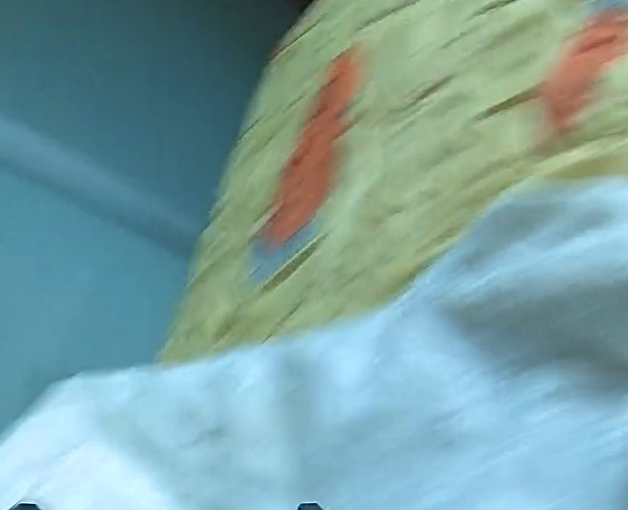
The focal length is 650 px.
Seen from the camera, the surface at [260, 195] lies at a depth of 53.5 cm.
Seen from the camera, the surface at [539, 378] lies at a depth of 20.1 cm.
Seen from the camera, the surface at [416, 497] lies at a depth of 21.9 cm.
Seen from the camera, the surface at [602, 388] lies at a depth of 17.9 cm.
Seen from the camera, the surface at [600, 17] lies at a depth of 27.3 cm.
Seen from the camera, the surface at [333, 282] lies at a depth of 37.1 cm.
